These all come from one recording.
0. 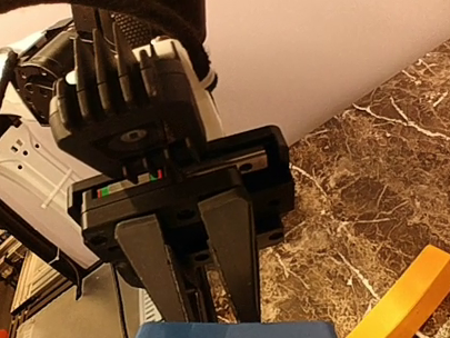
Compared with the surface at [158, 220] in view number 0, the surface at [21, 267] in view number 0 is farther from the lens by 93.9 cm.
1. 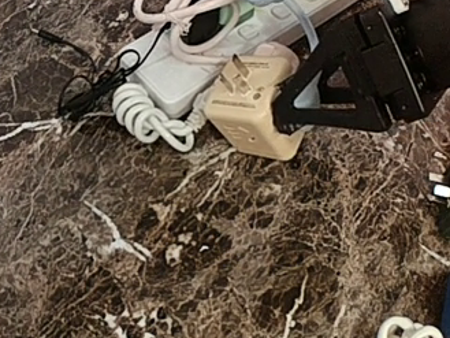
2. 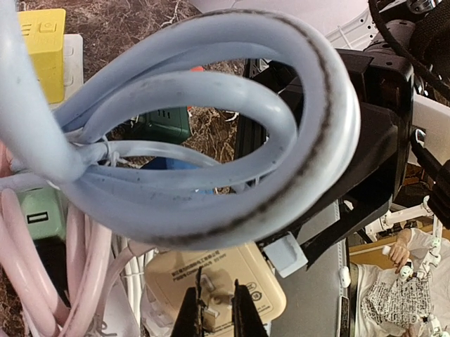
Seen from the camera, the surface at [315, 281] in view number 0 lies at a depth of 43.4 cm.
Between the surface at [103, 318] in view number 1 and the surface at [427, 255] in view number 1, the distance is 24.9 cm.
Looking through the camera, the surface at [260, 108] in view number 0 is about 65.4 cm away.
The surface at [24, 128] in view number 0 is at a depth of 41.6 cm.
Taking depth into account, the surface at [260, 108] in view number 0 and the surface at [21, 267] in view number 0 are 93.7 cm apart.
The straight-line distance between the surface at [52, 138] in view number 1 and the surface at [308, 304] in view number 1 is 25.0 cm.
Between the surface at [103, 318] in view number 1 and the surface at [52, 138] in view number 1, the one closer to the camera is the surface at [103, 318] in view number 1.
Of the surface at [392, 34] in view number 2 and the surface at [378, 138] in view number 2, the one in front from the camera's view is the surface at [378, 138] in view number 2.
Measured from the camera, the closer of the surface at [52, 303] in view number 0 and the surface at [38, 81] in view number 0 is the surface at [38, 81] in view number 0.
